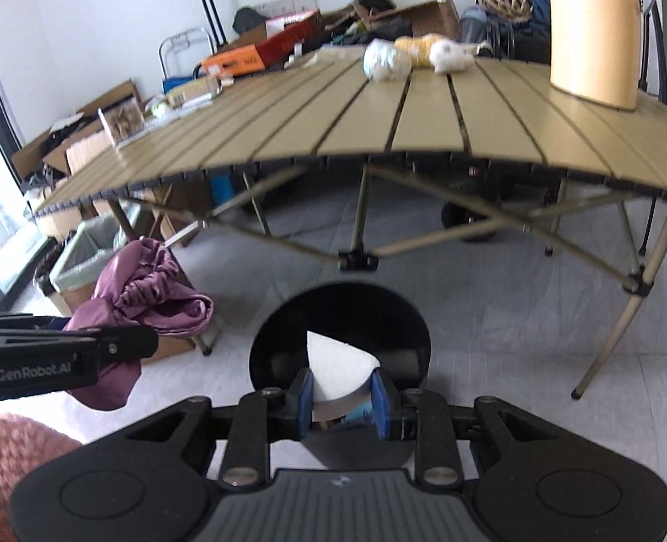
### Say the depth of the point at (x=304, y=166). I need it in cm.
Somewhere near 27 centimeters.

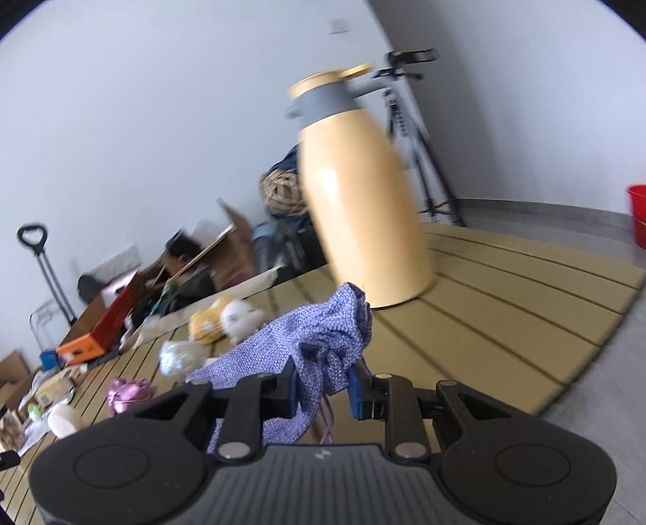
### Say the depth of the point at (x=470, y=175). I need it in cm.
Somewhere near 227 centimeters.

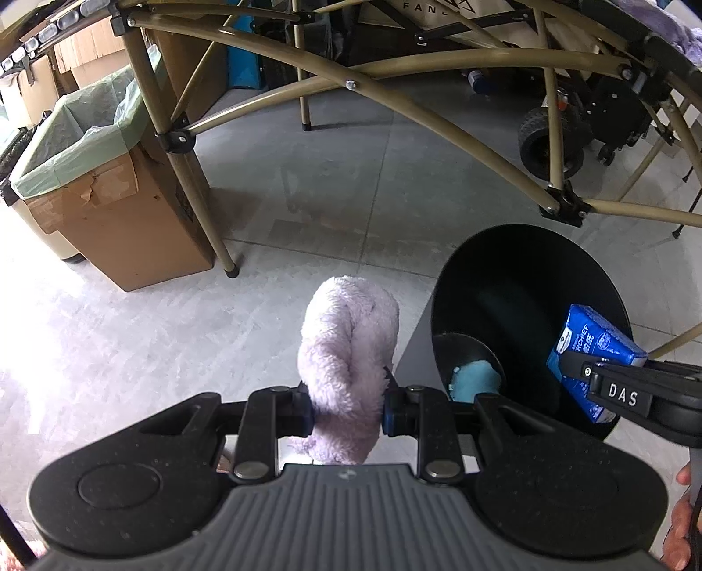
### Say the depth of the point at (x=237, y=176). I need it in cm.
Somewhere near 67 centimeters.

